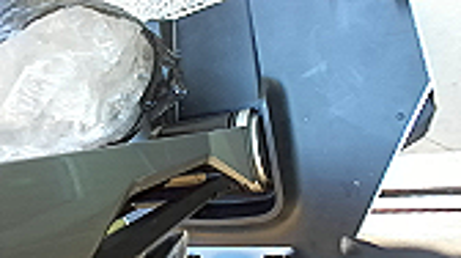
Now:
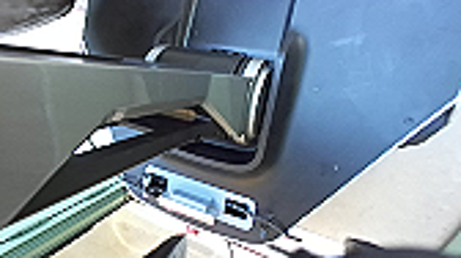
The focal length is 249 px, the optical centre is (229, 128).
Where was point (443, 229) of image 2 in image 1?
out of view
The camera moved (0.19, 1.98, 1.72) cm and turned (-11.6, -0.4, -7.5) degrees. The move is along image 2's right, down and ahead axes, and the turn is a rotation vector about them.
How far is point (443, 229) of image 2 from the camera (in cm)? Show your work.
Match in image 1: out of view, so can't triangulate
Estimated depth ~ 53.9 cm
